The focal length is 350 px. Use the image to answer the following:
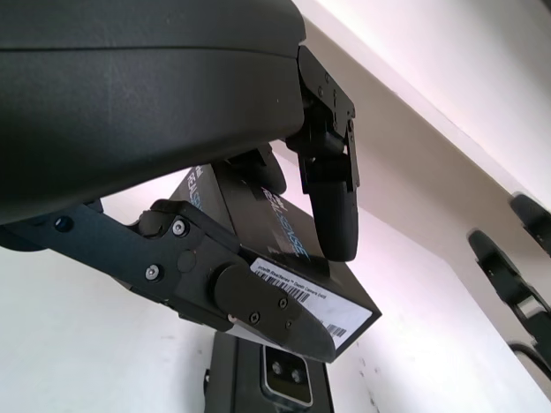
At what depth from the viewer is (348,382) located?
1.155ft

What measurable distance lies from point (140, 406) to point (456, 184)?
0.79m

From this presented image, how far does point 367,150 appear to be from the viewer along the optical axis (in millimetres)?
730

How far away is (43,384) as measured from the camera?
19.9cm

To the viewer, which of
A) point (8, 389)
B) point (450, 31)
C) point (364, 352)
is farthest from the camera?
point (450, 31)

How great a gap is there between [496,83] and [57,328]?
80.1cm

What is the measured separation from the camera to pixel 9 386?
0.630 feet

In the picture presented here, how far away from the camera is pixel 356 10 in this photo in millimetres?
576

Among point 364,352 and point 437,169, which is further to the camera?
point 437,169

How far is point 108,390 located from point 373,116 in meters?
0.64

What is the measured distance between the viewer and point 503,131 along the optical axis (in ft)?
2.42

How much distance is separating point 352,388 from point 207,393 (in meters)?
0.17

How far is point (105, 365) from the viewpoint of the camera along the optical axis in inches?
8.74

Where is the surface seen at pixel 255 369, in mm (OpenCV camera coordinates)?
(-13, 109, 231)

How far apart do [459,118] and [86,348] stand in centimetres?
75.3

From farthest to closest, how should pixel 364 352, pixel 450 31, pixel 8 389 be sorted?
1. pixel 450 31
2. pixel 364 352
3. pixel 8 389

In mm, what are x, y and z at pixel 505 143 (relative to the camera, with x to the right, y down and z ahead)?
(504, -139, 756)

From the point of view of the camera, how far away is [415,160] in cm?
75.7

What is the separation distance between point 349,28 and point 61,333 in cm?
59.9

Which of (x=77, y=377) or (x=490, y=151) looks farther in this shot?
(x=490, y=151)

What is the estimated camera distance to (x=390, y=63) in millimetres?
634

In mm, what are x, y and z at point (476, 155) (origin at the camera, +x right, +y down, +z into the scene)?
(439, -111, 754)
